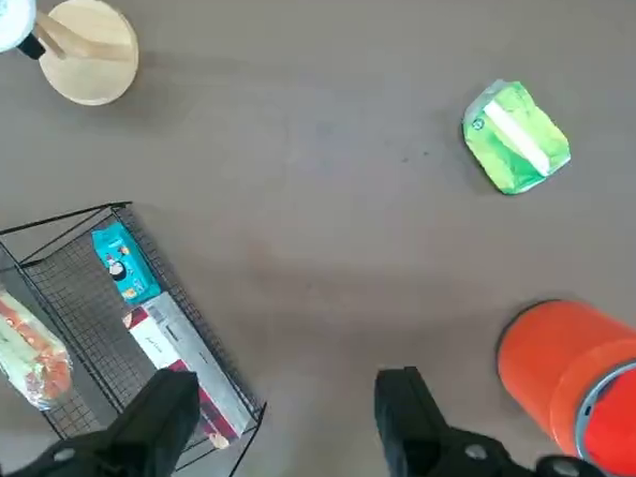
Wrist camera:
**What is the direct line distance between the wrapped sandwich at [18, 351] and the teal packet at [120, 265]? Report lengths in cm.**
17.9

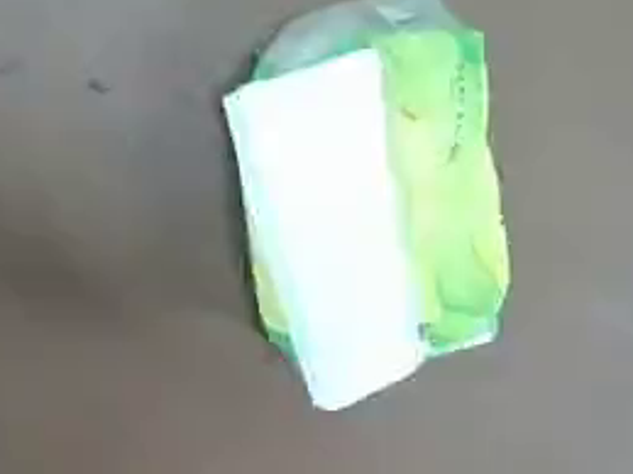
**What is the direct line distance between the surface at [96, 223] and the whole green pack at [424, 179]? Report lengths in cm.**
13.3

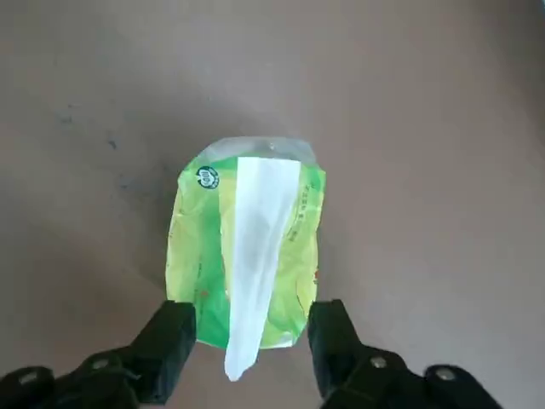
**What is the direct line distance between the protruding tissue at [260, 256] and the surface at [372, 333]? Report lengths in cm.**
16.6

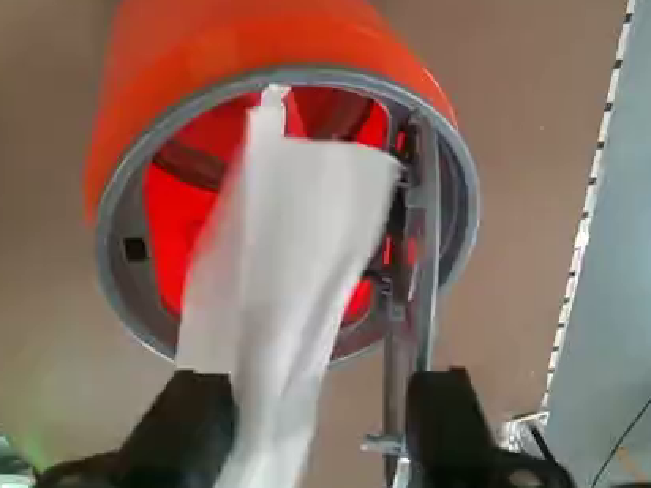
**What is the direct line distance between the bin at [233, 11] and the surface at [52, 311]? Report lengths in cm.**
35.9

